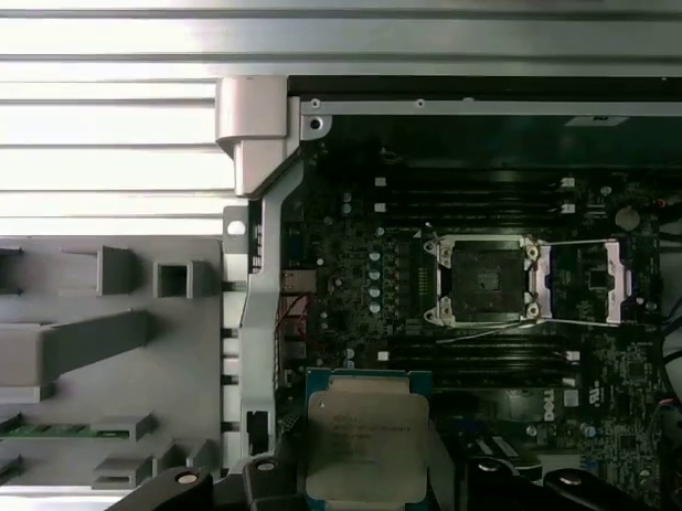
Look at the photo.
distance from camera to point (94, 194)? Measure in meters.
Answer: 0.379m from the camera.
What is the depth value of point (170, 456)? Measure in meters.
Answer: About 0.343m.
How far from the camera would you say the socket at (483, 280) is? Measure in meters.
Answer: It's roughly 0.351m from the lens.
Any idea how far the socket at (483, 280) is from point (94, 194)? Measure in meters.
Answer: Roughly 0.338m.
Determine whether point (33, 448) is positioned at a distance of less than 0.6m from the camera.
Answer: Yes
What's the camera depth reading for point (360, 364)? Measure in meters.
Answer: About 0.348m from the camera.
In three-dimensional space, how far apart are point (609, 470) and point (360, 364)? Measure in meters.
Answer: About 0.219m, straight-line.
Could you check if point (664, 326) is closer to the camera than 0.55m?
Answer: Yes
